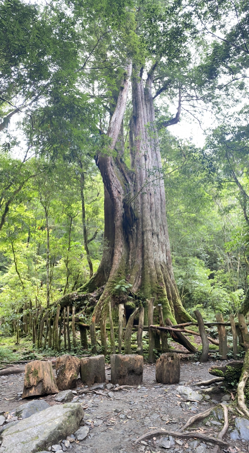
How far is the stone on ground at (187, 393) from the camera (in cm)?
342.7
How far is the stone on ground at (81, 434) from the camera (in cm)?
250.0
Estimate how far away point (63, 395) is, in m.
3.426
